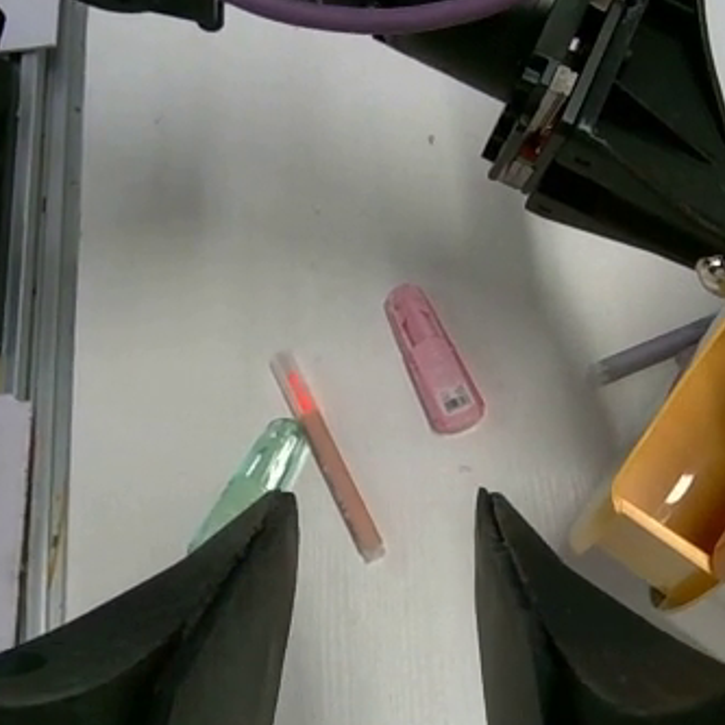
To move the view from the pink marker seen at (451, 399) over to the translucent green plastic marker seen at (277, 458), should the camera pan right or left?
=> Left
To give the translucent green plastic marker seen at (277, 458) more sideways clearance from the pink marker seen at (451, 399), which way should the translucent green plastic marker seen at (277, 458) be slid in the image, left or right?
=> Left
